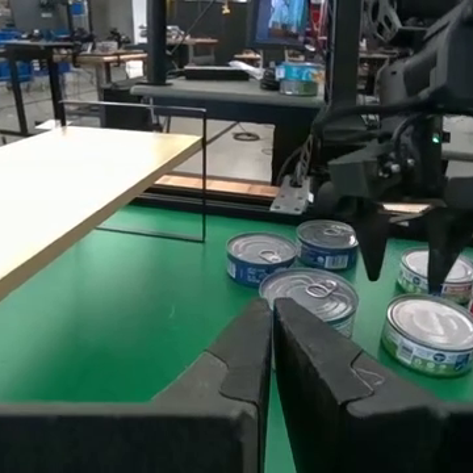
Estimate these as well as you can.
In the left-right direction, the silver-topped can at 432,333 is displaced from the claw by 17 cm to the right.
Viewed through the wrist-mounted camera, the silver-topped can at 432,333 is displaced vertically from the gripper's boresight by 15 cm down.
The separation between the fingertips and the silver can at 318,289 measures 28 cm.
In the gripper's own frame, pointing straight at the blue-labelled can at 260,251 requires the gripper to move down.
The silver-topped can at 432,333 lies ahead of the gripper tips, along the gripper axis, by 23 cm.
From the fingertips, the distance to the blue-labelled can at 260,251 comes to 40 cm.
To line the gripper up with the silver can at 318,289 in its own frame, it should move 6 cm to the right and 11 cm down.
